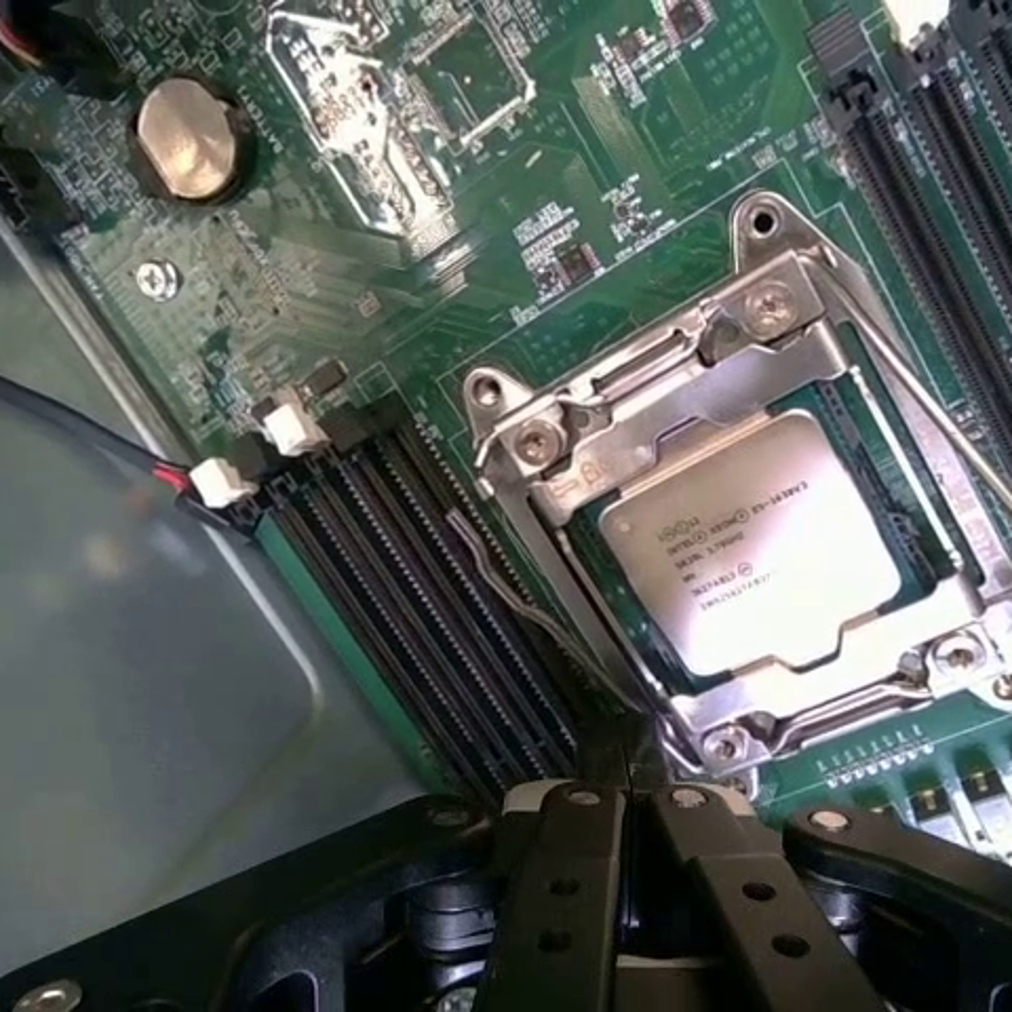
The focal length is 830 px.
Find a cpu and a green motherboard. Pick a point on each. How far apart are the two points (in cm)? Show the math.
Cpu: pixel (755, 545), depth ≈ 14.6 cm
Green motherboard: pixel (576, 232), depth ≈ 14.4 cm
Difference in the image plane ≈ 6.3 cm
Depth difference = 14.6 - 14.4 = 0.2 cm
Total distance = sqrt(difference in the image plane^2 + depth difference^2) = sqrt(6.3^2 + 0.2^2) = 6.3 cm
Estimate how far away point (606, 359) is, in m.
0.145
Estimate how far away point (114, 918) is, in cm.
12.0
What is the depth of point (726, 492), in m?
0.145
